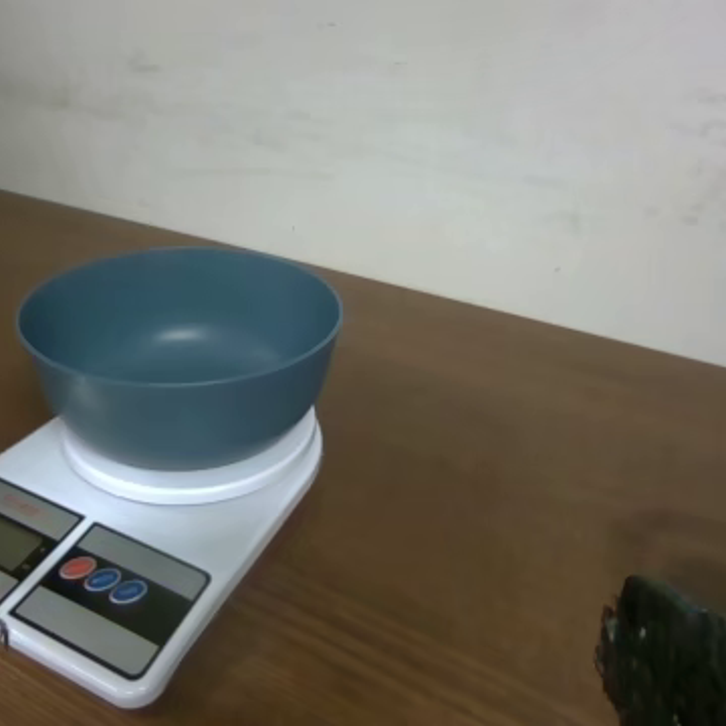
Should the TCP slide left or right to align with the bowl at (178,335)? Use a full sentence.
The lateral correction needed for the bowl at (178,335) is to the left.

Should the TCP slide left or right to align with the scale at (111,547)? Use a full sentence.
The lateral correction needed for the scale at (111,547) is to the left.

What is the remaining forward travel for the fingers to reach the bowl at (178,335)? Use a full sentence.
For the fingertips to be even with the bowl at (178,335), the arm must advance 12.6 inches.

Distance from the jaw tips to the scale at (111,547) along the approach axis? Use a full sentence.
The axial distance from the jaws to the scale at (111,547) is 6.6 inches.

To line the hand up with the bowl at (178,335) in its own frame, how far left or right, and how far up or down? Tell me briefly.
Move the gripper 3.3 inches left and 3.5 inches down.

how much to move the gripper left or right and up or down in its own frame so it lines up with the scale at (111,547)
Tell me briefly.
You'd move 3.6 inches left and 5.3 inches down.

